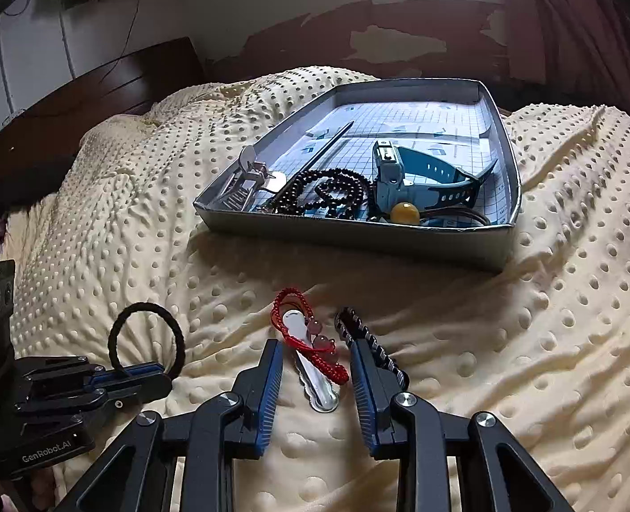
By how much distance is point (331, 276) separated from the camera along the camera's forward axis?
16.4 centimetres

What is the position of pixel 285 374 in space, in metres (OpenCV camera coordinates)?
(-0.015, 0.059, 0.126)

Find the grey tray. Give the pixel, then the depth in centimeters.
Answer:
[356,240], 15.9 centimeters

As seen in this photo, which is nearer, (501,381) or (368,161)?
(501,381)

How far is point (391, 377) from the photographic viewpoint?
87 mm

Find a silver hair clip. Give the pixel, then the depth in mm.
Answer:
(317,381), 119 mm

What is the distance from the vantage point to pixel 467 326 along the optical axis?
11.8cm

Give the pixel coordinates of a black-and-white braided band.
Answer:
(377, 350)

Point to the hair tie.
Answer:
[146,334]

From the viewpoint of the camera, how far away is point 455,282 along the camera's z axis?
13.5 centimetres

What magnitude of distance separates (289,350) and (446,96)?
412mm

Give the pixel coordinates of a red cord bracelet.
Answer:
(310, 334)

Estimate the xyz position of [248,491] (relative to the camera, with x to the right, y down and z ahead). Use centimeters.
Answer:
(-2.8, 9.8, 8.1)

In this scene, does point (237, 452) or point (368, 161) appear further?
point (368, 161)

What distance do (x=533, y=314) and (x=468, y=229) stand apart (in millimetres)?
63

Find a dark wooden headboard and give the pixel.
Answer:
(87,92)

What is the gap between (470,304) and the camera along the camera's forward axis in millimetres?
125

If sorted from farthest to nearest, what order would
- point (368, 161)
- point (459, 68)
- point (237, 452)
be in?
point (459, 68), point (368, 161), point (237, 452)

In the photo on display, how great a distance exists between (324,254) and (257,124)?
295 mm

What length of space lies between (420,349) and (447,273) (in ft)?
0.157

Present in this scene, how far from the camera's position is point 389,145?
0.172 m

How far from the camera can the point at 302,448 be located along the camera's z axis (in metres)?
0.095

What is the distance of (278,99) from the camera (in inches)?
15.57
